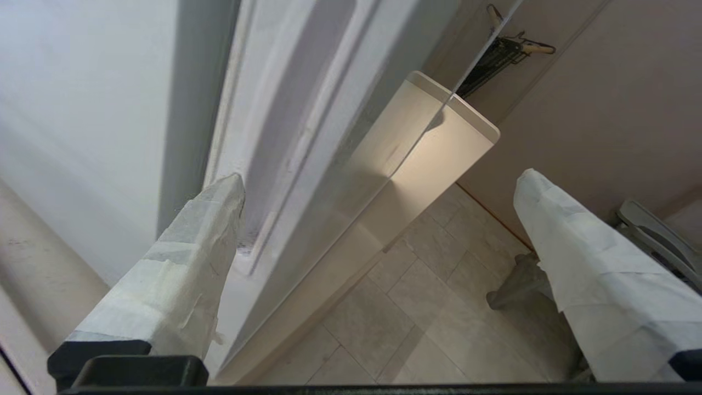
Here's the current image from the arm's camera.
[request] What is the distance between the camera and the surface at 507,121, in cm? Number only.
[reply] 157.0
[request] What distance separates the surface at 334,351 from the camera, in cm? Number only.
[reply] 114.0
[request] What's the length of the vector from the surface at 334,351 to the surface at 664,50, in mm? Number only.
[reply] 1472
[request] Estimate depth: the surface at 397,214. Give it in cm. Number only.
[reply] 53.4
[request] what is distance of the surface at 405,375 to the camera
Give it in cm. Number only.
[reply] 122.2
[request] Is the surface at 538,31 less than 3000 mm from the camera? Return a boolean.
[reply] True
